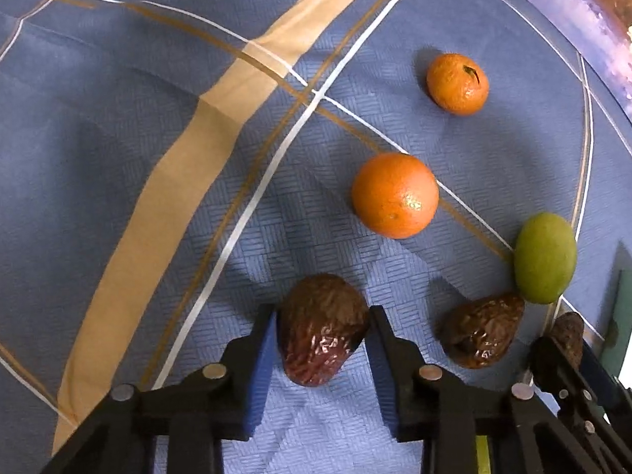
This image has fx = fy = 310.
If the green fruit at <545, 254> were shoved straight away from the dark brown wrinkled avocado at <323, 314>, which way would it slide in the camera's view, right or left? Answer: right
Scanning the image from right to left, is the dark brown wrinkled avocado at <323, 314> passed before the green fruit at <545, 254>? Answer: no
